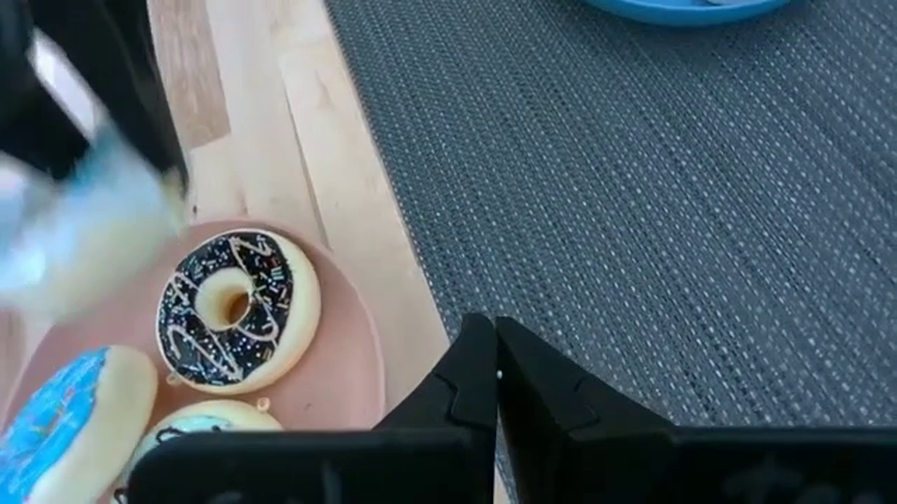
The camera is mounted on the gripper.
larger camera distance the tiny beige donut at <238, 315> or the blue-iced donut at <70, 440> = The tiny beige donut.
